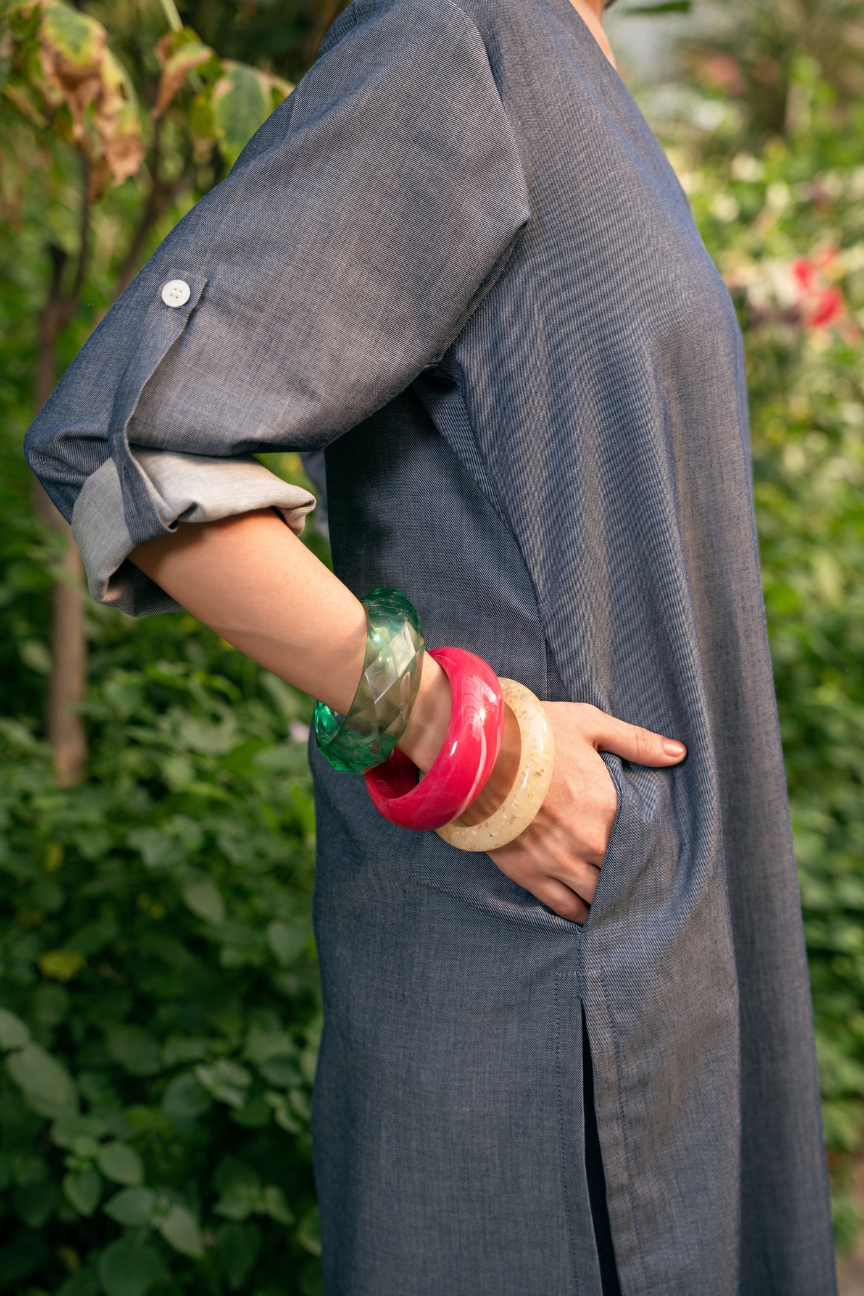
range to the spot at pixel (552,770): 68cm.
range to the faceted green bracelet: 66cm.
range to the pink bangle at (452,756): 66cm.
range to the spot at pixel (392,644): 66cm.
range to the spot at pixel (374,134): 65cm.
